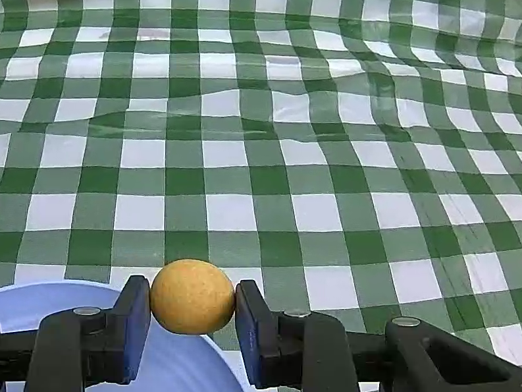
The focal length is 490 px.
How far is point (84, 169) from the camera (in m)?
0.36
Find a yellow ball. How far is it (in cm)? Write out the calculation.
Location: (191, 296)
Edges: (192, 259), (192, 334)
Size in pixels = 334 - 259 = 75 px
True size ≈ 2.2 cm
Depth = focal length · true size / size in pixels = 490 · 2.2 / 75 = 14.4 cm
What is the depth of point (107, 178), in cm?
35.2
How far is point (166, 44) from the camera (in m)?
0.47
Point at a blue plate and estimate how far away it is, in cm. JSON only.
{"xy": [184, 383], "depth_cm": 24.3}
